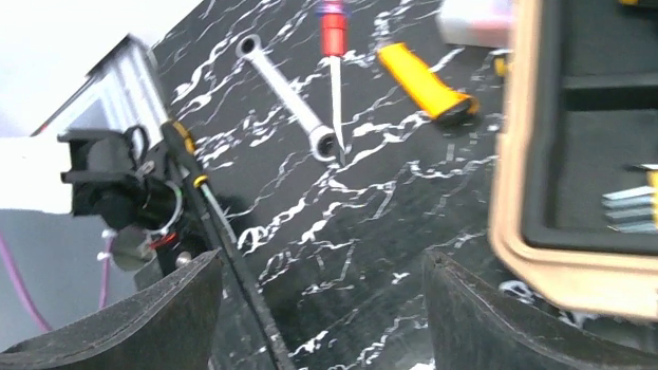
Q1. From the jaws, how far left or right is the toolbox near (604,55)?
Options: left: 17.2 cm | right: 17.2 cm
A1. right: 17.2 cm

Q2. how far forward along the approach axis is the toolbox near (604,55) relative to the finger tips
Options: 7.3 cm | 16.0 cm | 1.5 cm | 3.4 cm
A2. 16.0 cm

